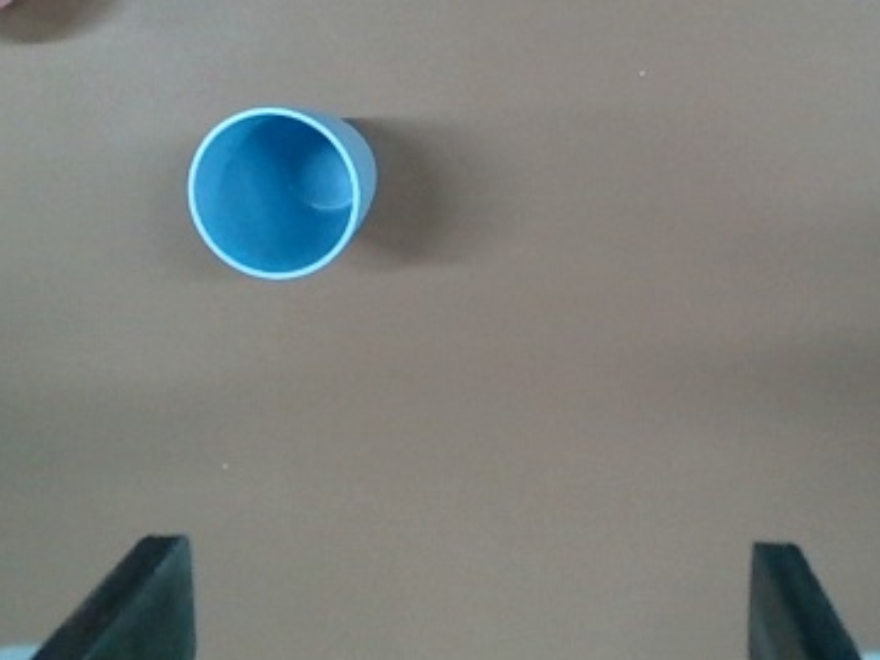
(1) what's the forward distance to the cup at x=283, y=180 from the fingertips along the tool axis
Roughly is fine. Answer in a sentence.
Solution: Only counting the approach direction, the cup at x=283, y=180 is forward of the fingertip plane by 14 inches.
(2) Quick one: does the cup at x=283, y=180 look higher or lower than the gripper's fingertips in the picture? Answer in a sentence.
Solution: In the picture, the cup at x=283, y=180 appears higher than the gripper's fingertips.
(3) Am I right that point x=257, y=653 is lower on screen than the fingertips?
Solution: Yes.
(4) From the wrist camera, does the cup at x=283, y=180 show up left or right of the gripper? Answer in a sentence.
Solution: Relative to the gripper, the cup at x=283, y=180 is on the left.
